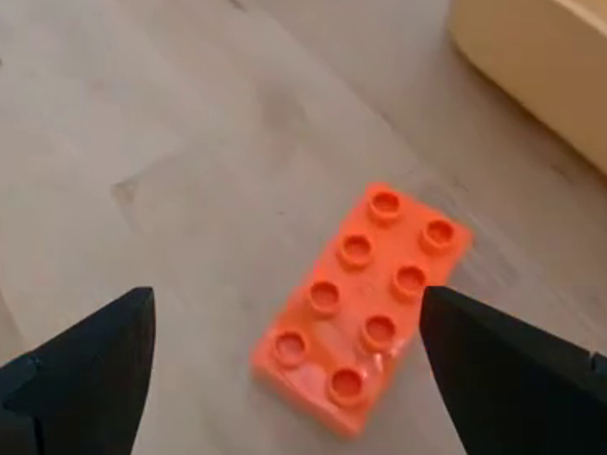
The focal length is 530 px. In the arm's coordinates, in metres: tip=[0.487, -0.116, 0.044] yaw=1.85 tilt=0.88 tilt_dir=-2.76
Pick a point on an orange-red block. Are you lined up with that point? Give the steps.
Orange-red block: pixel (330, 346)
Going straight down, the gripper lands at: (292, 339)
Offset right in the picture ≈ 0.010 m
Offset up in the picture ≈ -0.002 m
Picture right, in the arm's axes = (cos(yaw), sin(yaw)) = (cos(1.85), sin(1.85)) = (-0.276, 0.961)
Picture up, in the arm's axes = (-sin(yaw), cos(yaw)) = (-0.961, -0.276)
Move = offset right × picture right + offset up × picture up = 0.010 × (-0.276, 0.961) + (-0.002) × (-0.961, -0.276) = (-0.001, 0.010) m
New position = tip + move = (0.487, -0.116) + (-0.001, 0.010) = (0.486, -0.106) m
Length of the move = √((-0.001)² + 0.010²) = 0.010 m
Lined up (within 0.02 m)? 0.010 < 0.02, so yes
